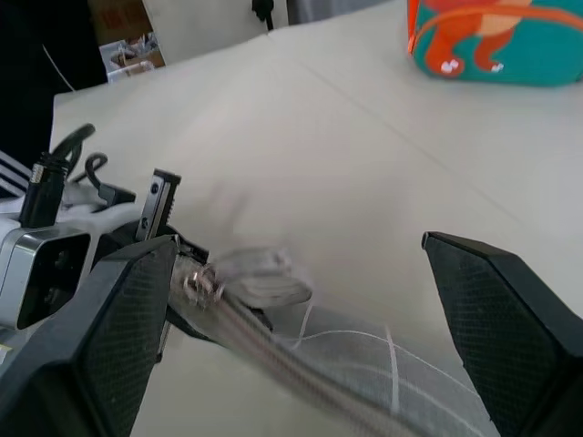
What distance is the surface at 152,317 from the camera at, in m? 0.083
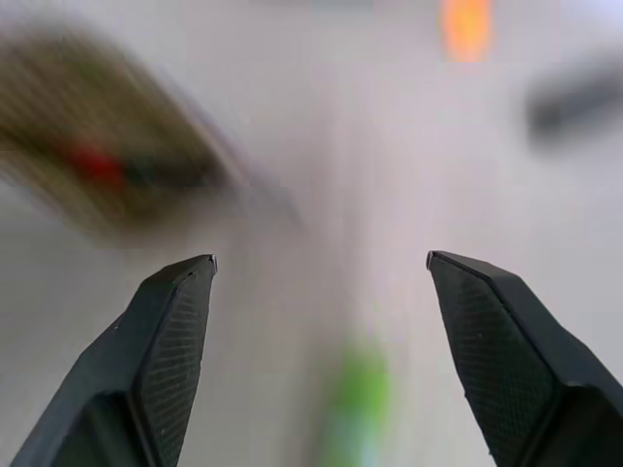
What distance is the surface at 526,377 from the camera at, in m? 0.062
